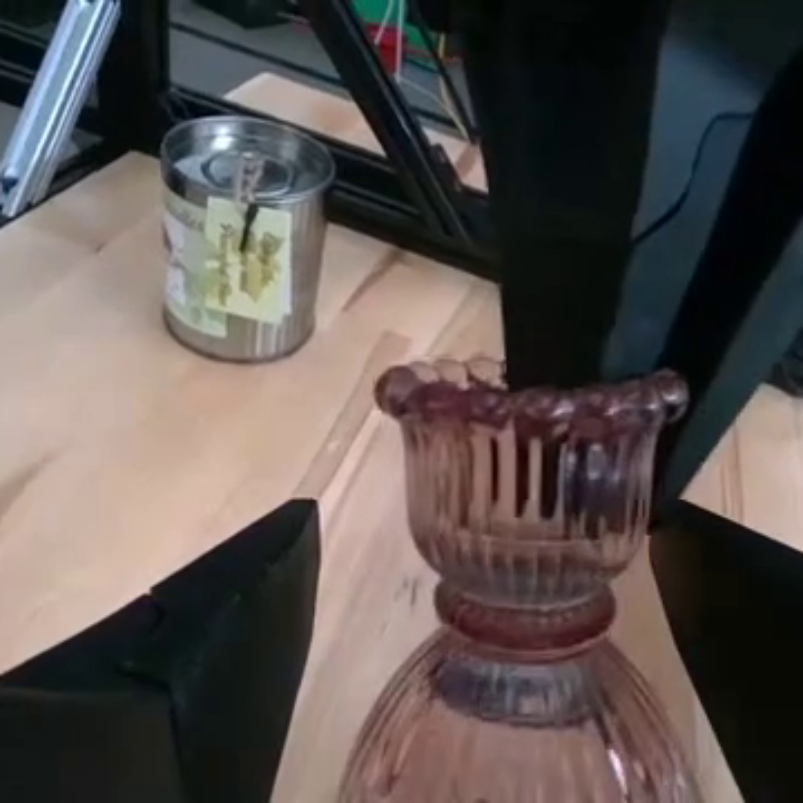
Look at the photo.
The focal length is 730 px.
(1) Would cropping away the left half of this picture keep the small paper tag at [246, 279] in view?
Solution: no
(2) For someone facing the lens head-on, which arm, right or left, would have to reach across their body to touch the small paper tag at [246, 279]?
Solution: left
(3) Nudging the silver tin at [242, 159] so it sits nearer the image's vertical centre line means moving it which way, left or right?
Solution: right
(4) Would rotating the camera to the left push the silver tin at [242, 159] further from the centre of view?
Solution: no
